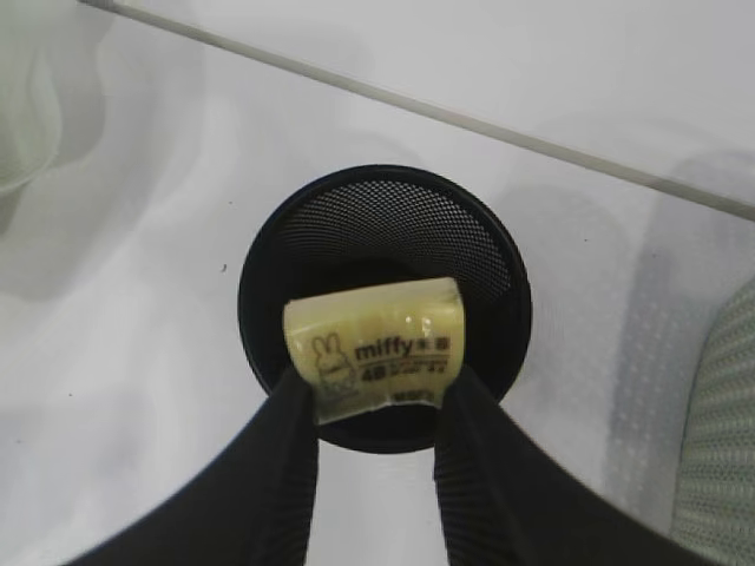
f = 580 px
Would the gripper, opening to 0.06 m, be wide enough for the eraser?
Yes

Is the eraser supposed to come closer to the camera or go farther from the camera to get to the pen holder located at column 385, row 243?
farther

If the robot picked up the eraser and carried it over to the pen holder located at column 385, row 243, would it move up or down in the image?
up

